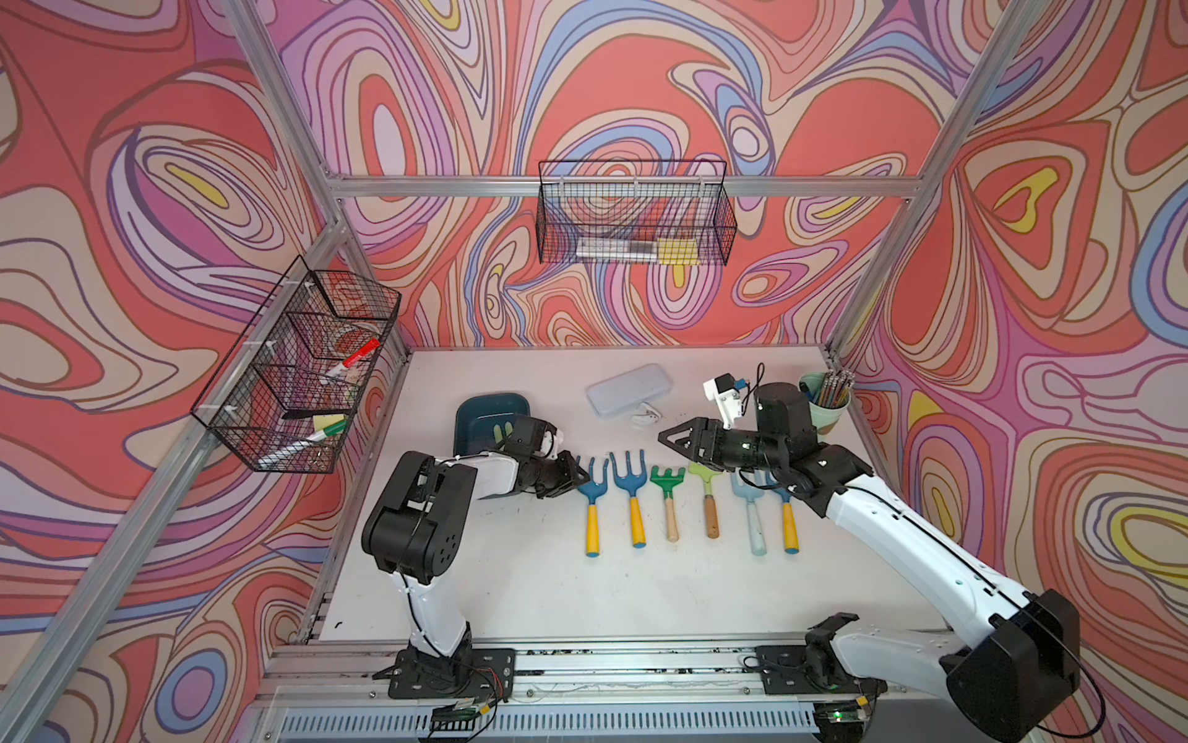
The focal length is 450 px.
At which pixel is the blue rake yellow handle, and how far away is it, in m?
(631, 483), 0.974 m
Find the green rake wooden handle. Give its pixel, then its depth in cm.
(668, 482), 97.2 cm
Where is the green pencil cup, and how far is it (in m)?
(812, 379), 0.987 m
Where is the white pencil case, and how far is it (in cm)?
(630, 388), 112.1 cm
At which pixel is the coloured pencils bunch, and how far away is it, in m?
(836, 382), 0.916 m
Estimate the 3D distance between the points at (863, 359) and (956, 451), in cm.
36.2
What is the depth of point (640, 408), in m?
1.089
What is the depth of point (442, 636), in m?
0.611
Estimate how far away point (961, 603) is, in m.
0.424
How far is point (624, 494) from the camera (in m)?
0.958
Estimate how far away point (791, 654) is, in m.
0.763
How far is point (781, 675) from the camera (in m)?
0.742
